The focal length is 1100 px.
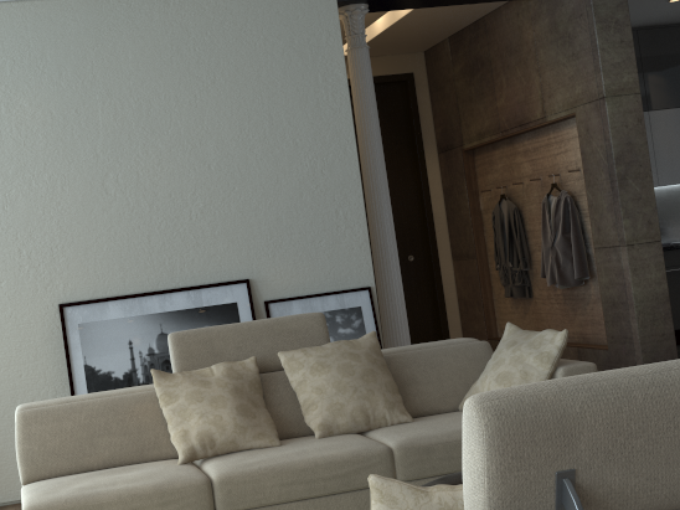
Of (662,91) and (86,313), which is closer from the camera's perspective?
(86,313)

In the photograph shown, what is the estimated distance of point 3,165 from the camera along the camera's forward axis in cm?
643

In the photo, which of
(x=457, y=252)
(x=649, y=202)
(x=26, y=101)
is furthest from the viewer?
(x=457, y=252)

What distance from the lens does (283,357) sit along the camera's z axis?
5.24 meters

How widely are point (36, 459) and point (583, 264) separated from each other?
4.67 metres

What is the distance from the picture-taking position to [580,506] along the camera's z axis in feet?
6.17

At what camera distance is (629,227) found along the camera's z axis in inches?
300

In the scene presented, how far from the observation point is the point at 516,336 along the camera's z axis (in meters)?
5.35

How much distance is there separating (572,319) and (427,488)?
6.78 m

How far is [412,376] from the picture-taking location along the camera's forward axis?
5410 millimetres

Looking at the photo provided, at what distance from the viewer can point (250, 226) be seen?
6.87m

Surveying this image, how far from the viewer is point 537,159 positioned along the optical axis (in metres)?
8.84

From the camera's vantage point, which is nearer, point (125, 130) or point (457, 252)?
point (125, 130)

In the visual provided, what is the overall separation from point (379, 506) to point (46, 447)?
124 inches

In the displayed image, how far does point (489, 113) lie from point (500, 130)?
0.77 ft

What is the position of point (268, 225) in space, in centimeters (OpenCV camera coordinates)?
(-45, -19, 690)

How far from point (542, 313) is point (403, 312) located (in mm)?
1910

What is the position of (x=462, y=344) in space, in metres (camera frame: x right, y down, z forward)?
(0.60, 0.45, 5.60)

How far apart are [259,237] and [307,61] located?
117cm

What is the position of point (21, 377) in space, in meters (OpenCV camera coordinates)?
(-1.89, 0.73, 6.42)

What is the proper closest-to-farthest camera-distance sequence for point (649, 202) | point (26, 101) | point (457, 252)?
point (26, 101), point (649, 202), point (457, 252)

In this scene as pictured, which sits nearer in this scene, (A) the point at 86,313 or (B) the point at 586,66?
(A) the point at 86,313

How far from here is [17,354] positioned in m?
6.41
